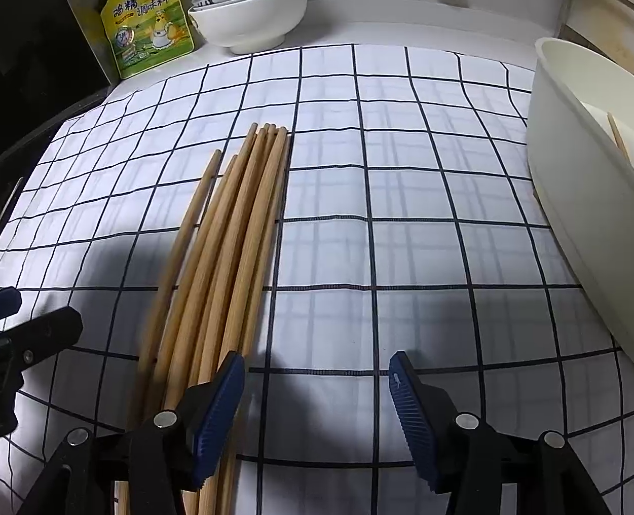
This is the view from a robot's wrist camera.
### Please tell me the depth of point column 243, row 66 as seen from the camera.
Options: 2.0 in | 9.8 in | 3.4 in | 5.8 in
9.8 in

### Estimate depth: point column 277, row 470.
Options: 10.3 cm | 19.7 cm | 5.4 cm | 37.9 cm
10.3 cm

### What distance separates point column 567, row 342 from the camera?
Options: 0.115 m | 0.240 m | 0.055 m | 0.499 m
0.115 m

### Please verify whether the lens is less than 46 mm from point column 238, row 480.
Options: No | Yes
No

